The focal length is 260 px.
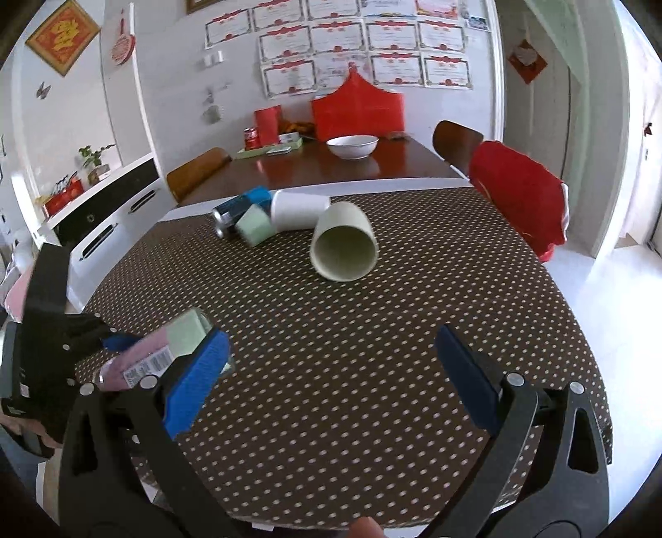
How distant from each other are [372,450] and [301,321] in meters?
0.164

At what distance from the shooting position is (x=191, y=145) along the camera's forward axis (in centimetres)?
129.6

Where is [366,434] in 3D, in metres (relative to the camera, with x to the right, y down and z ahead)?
(0.028, 0.149, 0.172)

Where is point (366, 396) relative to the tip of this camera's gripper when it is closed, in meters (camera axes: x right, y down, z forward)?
(0.029, 0.089, 0.073)

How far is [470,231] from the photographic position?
38.9cm

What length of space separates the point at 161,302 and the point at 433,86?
1474 millimetres

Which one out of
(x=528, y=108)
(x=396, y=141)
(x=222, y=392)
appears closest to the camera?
(x=222, y=392)

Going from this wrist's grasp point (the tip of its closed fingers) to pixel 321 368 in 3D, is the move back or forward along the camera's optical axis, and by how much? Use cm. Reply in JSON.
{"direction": "forward", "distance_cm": 10.3}

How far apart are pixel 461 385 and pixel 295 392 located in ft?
0.578

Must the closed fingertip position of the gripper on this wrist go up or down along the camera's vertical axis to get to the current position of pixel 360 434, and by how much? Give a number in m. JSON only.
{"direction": "down", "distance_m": 0.112}

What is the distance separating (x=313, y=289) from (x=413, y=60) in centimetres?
133.9

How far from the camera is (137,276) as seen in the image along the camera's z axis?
396mm

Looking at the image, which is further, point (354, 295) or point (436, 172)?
point (436, 172)

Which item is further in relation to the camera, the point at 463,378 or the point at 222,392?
the point at 222,392

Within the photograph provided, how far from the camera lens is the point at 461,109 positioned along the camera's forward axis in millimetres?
1127

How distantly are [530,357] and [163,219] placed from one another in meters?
0.849

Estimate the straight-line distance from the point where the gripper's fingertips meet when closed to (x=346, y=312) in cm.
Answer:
16.2

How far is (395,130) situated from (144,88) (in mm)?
1585

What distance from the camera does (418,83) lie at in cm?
107.4

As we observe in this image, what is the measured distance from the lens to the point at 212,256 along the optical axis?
0.415m

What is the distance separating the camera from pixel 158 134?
1.236 m

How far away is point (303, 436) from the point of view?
17.6 cm

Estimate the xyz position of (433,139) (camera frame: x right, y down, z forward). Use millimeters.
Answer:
(496, -573, 1098)

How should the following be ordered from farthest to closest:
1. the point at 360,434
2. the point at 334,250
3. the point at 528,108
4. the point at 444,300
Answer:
1. the point at 528,108
2. the point at 334,250
3. the point at 444,300
4. the point at 360,434

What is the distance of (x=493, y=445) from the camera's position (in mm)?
40

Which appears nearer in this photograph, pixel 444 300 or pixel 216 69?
pixel 444 300

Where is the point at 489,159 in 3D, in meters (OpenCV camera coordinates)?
(0.476, -0.294, 0.631)
